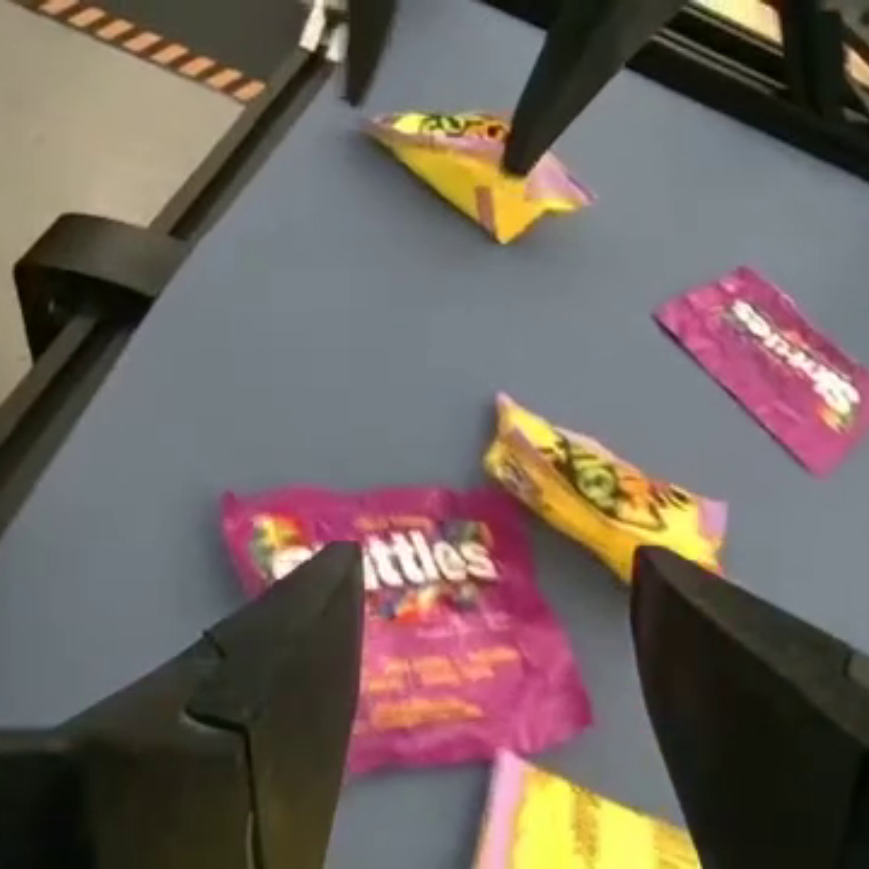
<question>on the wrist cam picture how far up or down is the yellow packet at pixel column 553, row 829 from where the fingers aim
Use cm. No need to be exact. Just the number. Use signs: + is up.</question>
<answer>-8</answer>
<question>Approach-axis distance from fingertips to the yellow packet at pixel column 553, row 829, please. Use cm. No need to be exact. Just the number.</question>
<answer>3</answer>
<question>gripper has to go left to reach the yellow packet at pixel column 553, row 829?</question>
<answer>No</answer>
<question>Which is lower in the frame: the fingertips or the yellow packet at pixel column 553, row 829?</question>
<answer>The yellow packet at pixel column 553, row 829</answer>
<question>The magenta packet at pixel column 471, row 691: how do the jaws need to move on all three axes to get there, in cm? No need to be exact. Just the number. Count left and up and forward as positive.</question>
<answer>[0, -6, 5]</answer>
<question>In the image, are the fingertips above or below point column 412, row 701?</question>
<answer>Above</answer>
